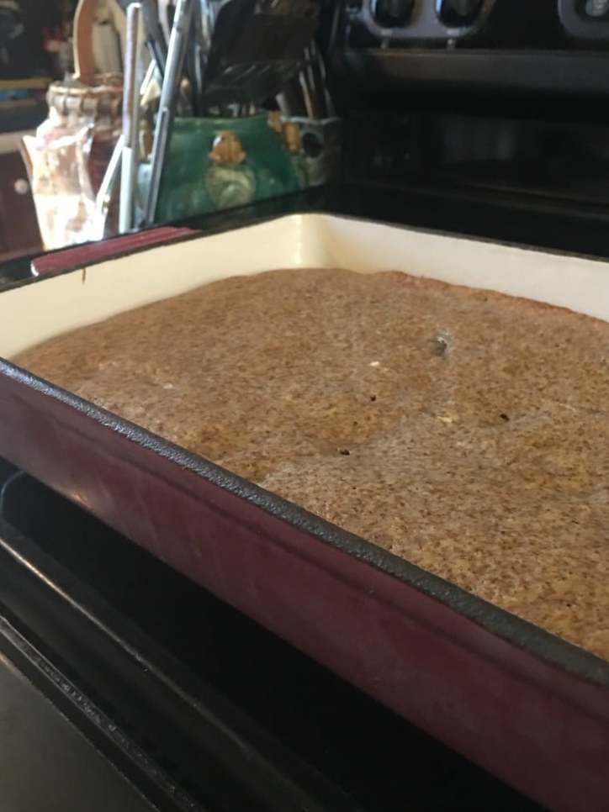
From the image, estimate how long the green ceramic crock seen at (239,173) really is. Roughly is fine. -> About 20 cm.
